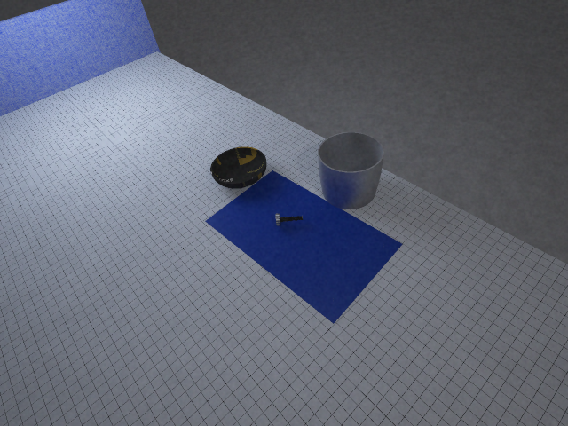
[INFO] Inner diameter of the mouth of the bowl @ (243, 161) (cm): 13.7
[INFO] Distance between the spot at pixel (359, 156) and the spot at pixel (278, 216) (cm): 25.1
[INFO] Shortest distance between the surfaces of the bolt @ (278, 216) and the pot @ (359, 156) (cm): 7.6
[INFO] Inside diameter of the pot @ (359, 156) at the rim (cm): 13.4
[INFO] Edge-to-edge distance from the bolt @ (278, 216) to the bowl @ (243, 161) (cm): 11.6
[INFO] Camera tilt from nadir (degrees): 43
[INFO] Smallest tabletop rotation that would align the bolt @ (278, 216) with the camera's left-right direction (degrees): 1
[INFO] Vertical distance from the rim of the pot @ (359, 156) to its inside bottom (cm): 11.0
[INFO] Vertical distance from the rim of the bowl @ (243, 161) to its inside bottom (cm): 3.7
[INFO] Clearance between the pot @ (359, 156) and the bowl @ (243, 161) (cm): 14.2
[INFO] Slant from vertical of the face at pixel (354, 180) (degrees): 1
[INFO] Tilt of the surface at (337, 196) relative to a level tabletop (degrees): 85
